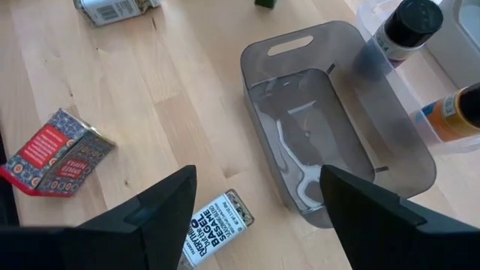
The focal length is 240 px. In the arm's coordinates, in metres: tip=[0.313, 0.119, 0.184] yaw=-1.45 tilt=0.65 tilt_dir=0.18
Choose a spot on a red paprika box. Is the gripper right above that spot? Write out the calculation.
Red paprika box: pixel (47, 169)
Where the gripper would land: (253, 196)
Offset right in the image ≈ -0.198 m
Offset up in the image ≈ 0.020 m
Image right, in the arm's axes = (cos(yaw), sin(yaw)) = (cos(-1.45), sin(-1.45)) = (0.121, -0.993)
Image up, in the arm's axes = (-sin(yaw), cos(yaw)) = (0.993, 0.121)
Move = offset right × image right + offset up × image up = -0.198 × (0.121, -0.993) + 0.020 × (0.993, 0.121) = (-0.004, 0.199) m
New position = tip + move = (0.313, 0.119) + (-0.004, 0.199) = (0.309, 0.318) m
Distance to move = √((-0.004)² + 0.199²) = 0.199 m
Lined up (within 0.02 m)? 0.199 ≥ 0.02, so no
